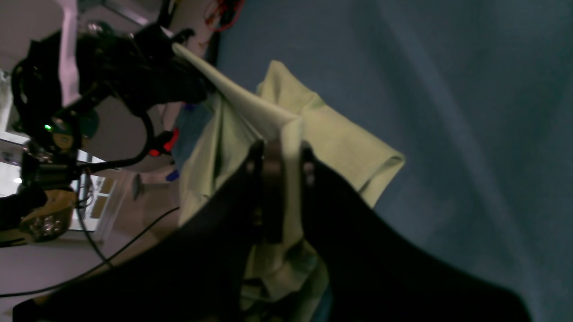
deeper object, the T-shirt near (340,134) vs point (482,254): the T-shirt near (340,134)
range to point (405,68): 160 mm
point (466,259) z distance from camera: 122 mm
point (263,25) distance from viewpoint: 315 mm
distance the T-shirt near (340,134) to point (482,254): 108 mm
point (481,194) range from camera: 122 mm
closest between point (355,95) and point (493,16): point (493,16)
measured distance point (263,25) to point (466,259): 316 mm
